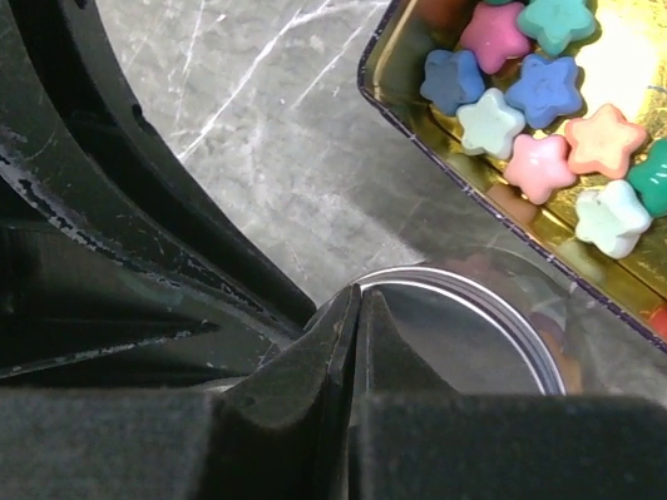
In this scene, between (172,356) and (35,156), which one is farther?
(172,356)

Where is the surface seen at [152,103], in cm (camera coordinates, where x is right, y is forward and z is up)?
(-9.7, 29.9, 7.9)

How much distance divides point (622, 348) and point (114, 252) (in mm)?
162

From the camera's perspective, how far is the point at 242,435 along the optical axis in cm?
4.1

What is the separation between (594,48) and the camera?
0.167 metres

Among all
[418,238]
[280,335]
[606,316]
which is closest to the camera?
[280,335]

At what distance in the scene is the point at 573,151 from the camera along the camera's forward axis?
0.542 ft

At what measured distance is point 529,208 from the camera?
0.172 metres

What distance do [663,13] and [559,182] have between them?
60 millimetres

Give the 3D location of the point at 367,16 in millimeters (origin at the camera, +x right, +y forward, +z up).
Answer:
(14, 219, 96)

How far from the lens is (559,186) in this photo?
0.172 metres

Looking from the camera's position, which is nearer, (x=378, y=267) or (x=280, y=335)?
(x=280, y=335)

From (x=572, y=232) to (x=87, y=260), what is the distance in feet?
0.476

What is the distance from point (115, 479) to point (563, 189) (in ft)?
0.575

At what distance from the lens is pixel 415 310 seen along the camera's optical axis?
0.481 ft

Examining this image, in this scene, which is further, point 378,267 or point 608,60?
point 378,267

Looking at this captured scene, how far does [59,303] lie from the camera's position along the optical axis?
0.433 feet

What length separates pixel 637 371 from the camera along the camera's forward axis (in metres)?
0.178

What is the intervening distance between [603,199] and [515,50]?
58 millimetres

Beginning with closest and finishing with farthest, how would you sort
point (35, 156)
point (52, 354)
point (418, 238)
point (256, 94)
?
point (35, 156), point (52, 354), point (418, 238), point (256, 94)

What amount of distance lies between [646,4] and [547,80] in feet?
0.126

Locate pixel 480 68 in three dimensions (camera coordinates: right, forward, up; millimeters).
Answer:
(51, 182, 63)

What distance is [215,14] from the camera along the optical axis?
0.266 metres
